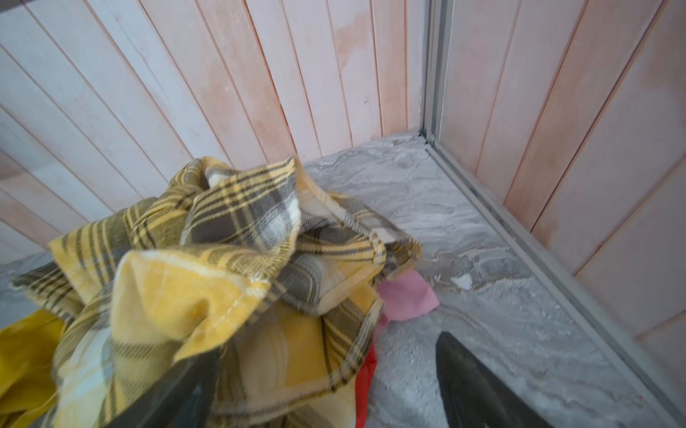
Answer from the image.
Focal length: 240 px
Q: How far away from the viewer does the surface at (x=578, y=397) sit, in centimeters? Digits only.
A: 19.3
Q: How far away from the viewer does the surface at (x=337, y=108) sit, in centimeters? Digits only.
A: 46.9
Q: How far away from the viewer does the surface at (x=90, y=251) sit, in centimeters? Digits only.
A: 21.2
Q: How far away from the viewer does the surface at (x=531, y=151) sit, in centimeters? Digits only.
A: 30.7
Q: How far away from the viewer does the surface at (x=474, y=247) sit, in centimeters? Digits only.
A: 29.6
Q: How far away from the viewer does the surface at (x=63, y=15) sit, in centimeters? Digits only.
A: 33.3
